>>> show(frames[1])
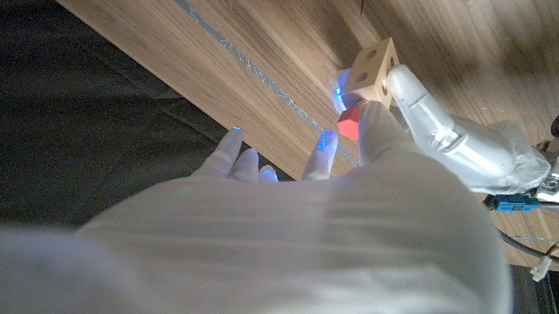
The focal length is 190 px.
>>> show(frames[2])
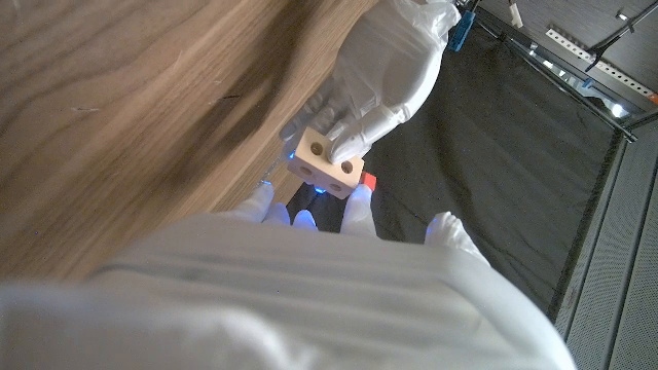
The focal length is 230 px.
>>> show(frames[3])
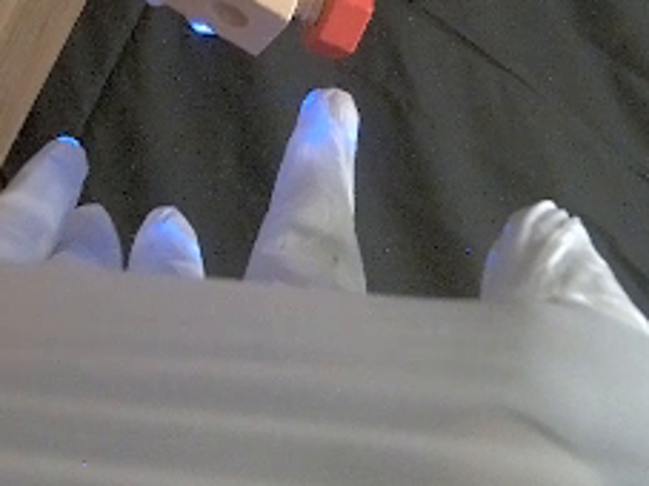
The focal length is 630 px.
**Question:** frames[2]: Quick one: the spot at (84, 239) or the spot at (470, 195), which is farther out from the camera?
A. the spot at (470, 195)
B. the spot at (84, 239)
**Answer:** A.

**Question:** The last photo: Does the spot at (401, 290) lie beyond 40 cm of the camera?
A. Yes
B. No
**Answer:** A.

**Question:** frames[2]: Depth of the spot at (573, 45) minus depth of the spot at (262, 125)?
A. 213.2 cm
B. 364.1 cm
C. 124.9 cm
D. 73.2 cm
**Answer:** C.

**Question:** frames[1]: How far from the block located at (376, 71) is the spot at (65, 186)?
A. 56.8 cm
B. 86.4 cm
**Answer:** A.

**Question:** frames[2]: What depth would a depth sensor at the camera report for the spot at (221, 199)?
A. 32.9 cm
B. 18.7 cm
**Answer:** A.

